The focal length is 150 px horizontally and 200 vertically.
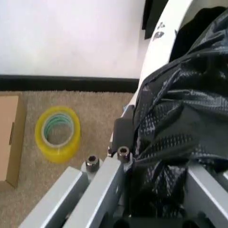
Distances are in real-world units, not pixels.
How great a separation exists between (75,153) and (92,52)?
0.766ft

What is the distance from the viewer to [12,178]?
1.265ft

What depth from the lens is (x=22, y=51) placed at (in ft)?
1.464

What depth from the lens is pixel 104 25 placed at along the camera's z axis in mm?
420

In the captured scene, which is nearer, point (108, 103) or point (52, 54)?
point (52, 54)

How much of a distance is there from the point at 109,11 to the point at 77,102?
0.830 ft

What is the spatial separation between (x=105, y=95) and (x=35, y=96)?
0.236 metres

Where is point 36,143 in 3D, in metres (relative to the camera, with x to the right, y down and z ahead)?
(-0.226, 0.065, 0.463)

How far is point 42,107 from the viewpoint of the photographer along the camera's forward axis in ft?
1.703

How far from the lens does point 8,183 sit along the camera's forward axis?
14.62 inches

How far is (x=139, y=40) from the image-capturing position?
0.462 metres

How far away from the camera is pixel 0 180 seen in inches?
14.05

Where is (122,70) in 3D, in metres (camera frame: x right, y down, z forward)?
(0.030, -0.113, 0.534)

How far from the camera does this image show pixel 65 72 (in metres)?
0.514

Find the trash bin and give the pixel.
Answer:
[162, 33]

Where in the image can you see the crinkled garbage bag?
(200, 114)

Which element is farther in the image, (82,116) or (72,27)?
(82,116)

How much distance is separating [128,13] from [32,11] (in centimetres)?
23.4
